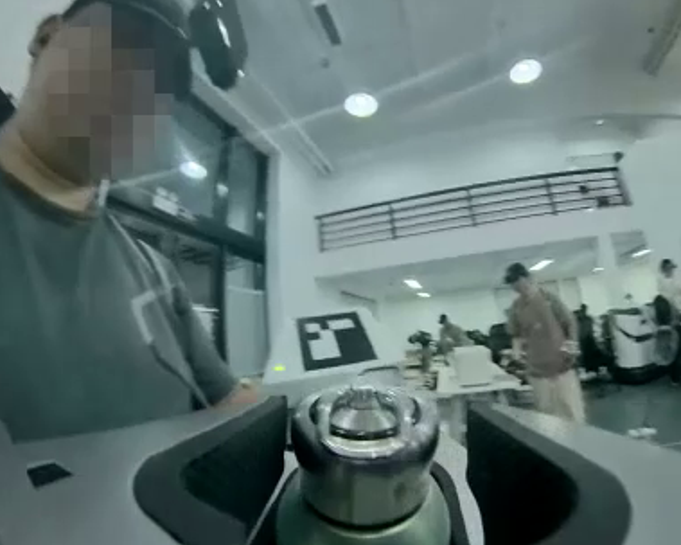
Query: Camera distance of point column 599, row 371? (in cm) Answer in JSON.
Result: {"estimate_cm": 292.6}
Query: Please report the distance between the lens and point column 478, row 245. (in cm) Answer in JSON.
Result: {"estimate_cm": 450.1}
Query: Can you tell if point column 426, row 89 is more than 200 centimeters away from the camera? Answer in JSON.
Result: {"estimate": true}
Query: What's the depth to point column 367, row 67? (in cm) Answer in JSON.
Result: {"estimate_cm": 394.0}
